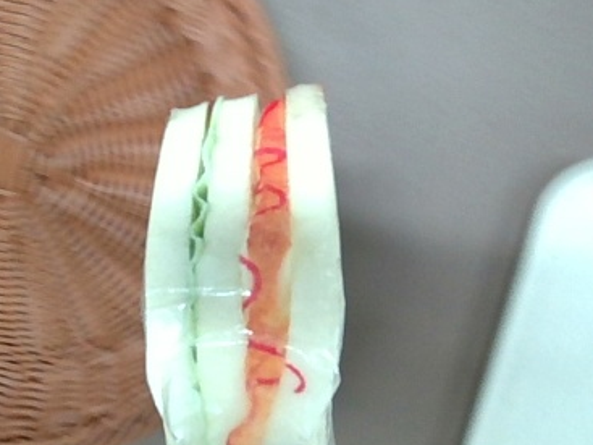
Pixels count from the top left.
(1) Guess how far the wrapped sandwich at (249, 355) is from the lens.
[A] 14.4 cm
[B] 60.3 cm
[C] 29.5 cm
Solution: A
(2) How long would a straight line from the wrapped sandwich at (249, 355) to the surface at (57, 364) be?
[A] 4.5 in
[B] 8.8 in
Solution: B
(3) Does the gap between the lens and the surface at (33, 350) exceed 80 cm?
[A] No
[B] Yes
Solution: A
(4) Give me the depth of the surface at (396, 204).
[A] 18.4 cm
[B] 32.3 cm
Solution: B
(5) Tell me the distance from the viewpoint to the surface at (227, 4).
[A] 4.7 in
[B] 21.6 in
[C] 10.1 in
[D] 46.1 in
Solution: C
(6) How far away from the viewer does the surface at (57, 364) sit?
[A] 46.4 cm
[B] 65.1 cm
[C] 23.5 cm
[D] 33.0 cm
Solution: D
